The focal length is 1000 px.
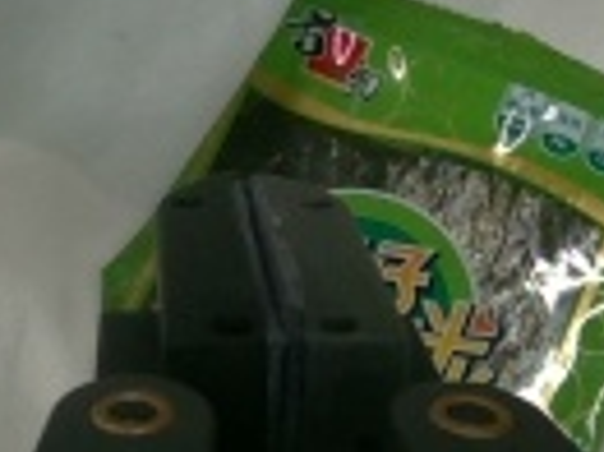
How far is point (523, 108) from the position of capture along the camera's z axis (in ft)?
0.72

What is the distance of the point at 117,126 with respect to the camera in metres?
0.18

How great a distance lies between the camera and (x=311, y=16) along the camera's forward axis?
224mm

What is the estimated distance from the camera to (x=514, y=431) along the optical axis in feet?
0.25

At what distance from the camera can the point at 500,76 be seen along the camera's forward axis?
0.22 meters

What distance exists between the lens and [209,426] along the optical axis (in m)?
0.08

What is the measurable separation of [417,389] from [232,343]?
0.052 feet

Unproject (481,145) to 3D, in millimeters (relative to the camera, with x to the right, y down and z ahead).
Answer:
(37, -17, 218)

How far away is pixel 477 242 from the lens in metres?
0.21

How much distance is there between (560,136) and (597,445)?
2.50 inches

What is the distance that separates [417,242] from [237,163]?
4.1 cm

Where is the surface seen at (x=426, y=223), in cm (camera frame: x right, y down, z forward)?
(2.5, 0.0, 21.4)

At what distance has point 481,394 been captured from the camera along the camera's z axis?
0.08 meters

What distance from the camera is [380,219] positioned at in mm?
215

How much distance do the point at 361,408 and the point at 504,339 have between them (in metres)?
0.13

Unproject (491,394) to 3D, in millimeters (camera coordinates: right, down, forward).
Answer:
(15, 14, 83)
